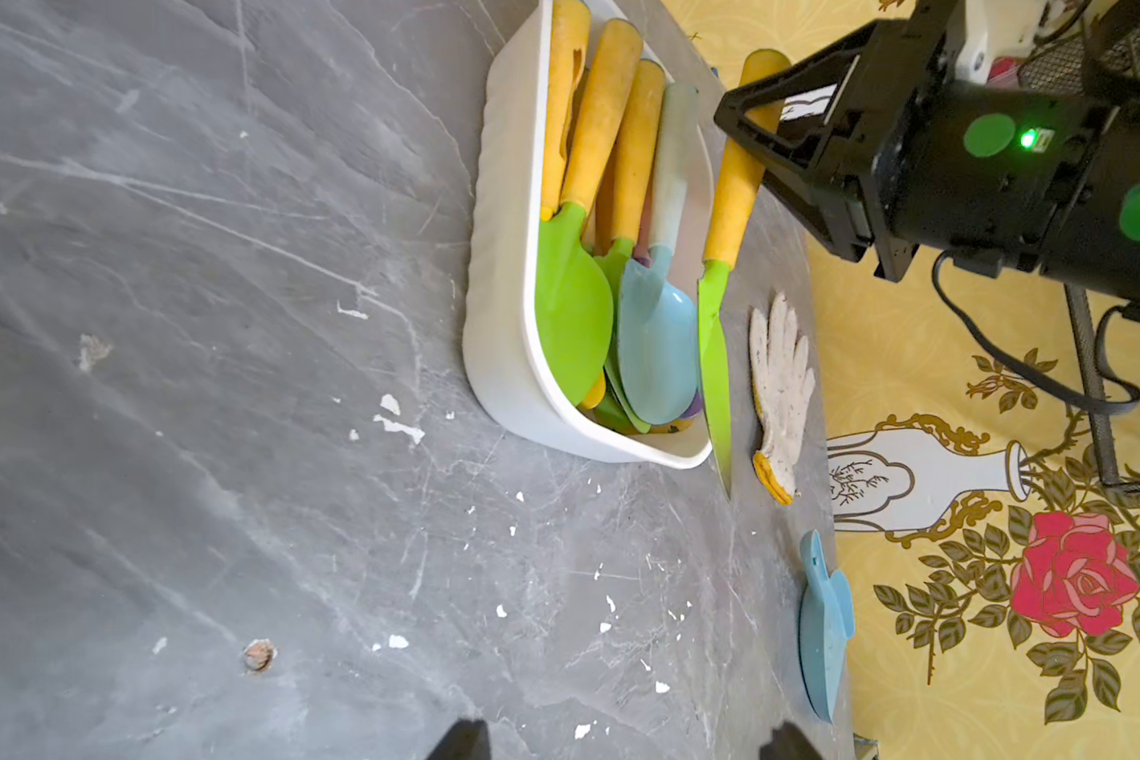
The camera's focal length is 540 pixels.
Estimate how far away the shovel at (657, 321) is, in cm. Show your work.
Actual size ~ 15.8 cm
Edges: (657, 149), (657, 424)
Apparent size = 424 - 149 = 275 px
Depth = focal length * actual size / apparent size = 540 * 15.8 / 275 = 31.0 cm
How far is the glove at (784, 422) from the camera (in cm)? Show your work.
Actual size ~ 23.3 cm
Edges: (780, 292), (787, 504)
Apparent size = sqrt((787 - 780)**2 + (504 - 292)**2) = 212 px
Depth = focal length * actual size / apparent size = 540 * 23.3 / 212 = 59.3 cm
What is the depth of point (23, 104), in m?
0.160
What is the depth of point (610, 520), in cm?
34.3
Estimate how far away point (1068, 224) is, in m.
0.182
